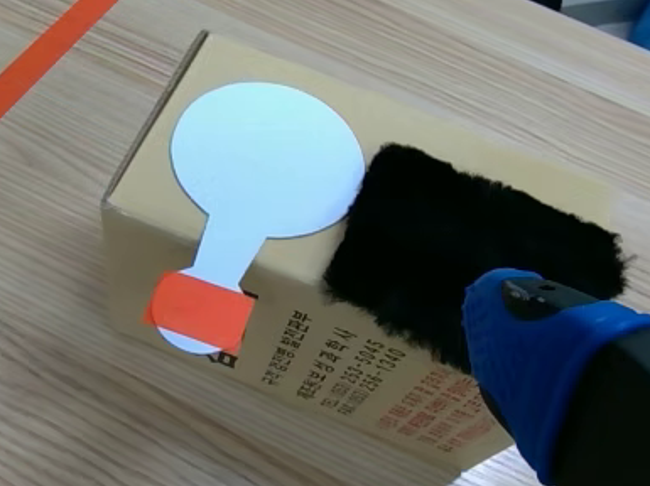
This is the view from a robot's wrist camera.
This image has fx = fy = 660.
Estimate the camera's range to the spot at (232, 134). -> 24.0 centimeters
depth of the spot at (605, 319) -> 8.8 centimeters
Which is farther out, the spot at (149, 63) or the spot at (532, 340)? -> the spot at (149, 63)
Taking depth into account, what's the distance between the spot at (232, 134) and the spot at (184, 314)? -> 7.4 centimeters
